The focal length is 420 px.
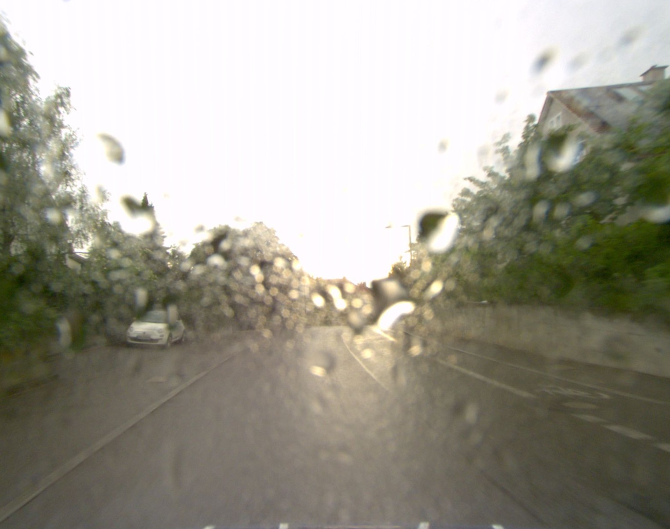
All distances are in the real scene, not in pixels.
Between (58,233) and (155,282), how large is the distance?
5.06 m

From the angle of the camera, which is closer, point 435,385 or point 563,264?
point 435,385

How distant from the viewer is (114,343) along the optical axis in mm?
14878

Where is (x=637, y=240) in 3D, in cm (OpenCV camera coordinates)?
(654, -44, 1020)

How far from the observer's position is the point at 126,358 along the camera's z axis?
480 inches

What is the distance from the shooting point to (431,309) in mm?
25239

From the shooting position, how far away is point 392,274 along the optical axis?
35978 mm

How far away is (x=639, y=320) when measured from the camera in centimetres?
889

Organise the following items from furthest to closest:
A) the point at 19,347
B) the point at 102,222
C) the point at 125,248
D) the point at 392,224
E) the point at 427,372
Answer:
the point at 392,224 → the point at 102,222 → the point at 125,248 → the point at 427,372 → the point at 19,347

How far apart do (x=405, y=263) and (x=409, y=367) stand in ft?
87.4

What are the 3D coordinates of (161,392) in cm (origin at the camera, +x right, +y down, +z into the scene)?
(-353, 257, 777)

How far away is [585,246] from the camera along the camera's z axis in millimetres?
10841

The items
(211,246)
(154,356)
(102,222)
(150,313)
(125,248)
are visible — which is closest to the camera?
(154,356)

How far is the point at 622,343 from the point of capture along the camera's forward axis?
30.4 ft

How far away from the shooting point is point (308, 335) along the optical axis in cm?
2402

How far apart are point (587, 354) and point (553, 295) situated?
5.56ft

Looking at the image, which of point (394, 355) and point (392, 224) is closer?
point (394, 355)

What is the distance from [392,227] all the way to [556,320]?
24.4 meters

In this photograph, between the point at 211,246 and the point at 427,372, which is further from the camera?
the point at 211,246

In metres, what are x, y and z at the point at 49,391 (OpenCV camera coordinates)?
(-5.99, 2.63, 7.76)

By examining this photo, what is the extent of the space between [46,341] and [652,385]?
12.0 m

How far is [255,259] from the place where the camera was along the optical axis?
3471 centimetres

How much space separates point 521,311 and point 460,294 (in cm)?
600
